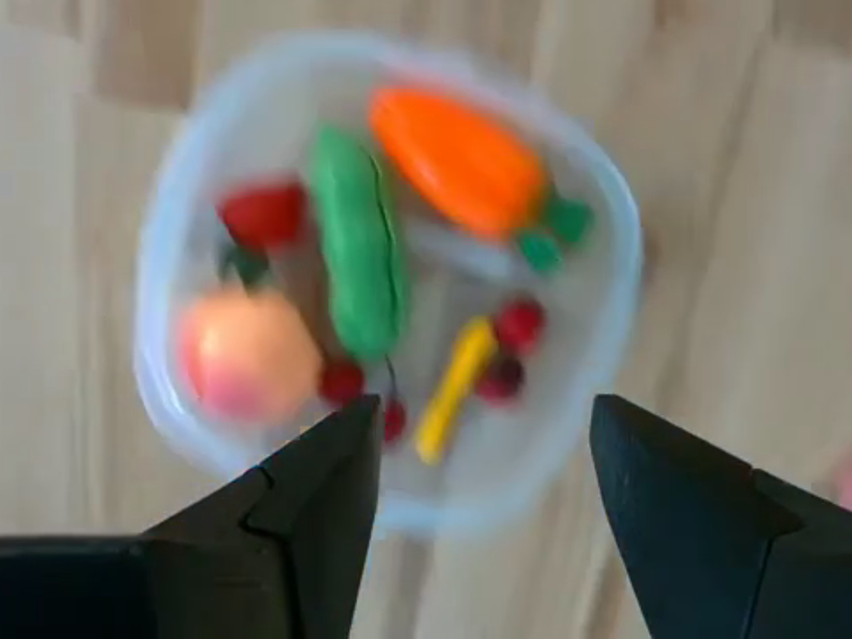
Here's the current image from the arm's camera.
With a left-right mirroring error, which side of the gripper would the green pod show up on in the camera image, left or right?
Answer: Right
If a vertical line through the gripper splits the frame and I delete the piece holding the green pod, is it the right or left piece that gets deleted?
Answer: Left
